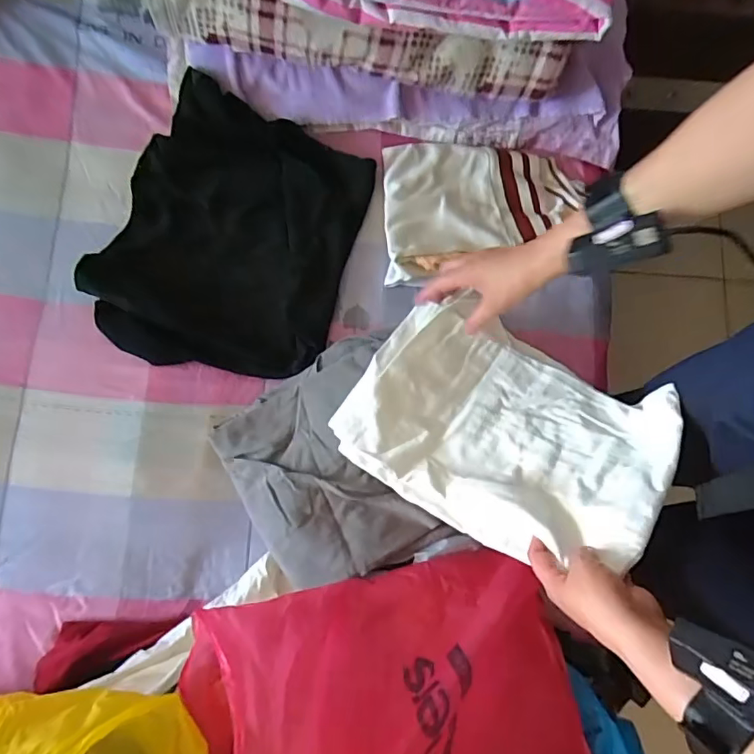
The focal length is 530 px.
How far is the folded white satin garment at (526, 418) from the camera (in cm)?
57.8
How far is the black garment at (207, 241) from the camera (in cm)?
73.4
